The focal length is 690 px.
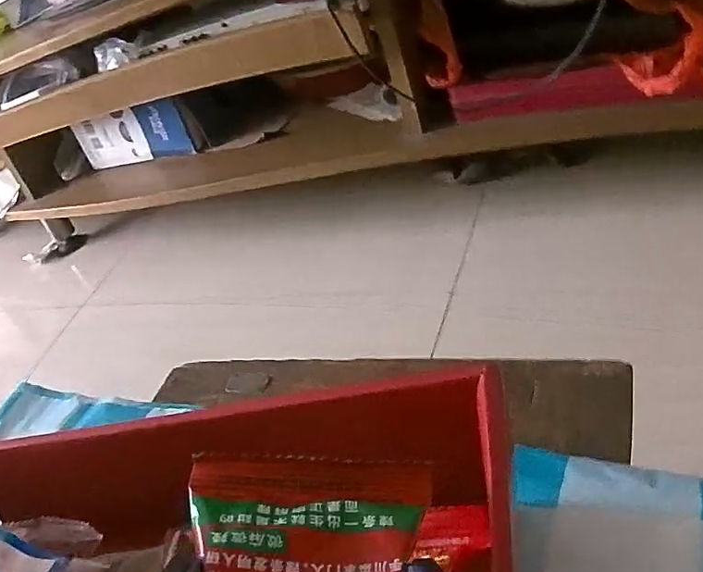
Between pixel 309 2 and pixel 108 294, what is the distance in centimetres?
54.7

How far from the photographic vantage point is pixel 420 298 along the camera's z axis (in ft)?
2.570

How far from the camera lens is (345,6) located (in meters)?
0.698

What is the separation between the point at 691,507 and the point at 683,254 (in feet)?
1.843

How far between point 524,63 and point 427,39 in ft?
0.374

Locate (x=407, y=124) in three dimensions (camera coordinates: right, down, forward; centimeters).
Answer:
(6.8, -19.6, 82.0)

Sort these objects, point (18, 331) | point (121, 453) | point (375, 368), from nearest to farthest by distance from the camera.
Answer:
point (121, 453) < point (375, 368) < point (18, 331)

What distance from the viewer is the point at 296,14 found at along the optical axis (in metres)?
0.722

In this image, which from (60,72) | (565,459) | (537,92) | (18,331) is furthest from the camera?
(18,331)

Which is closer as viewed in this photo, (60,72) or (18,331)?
(60,72)

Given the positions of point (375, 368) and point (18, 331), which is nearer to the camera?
point (375, 368)

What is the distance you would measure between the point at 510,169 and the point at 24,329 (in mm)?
787

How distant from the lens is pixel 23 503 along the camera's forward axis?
0.254 meters

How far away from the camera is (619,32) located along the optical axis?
2.274ft

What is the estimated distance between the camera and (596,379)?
31.3 centimetres

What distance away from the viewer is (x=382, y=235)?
900mm

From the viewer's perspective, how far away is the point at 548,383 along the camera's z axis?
31.9 centimetres

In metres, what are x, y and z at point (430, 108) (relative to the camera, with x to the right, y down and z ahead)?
(0.096, -0.215, 0.812)

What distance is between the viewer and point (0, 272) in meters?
1.246

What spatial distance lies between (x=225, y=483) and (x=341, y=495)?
2.6 cm

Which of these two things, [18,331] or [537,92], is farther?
[18,331]

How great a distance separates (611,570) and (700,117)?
637mm

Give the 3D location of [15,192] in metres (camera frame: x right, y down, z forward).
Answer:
(-0.589, -0.187, 1.122)
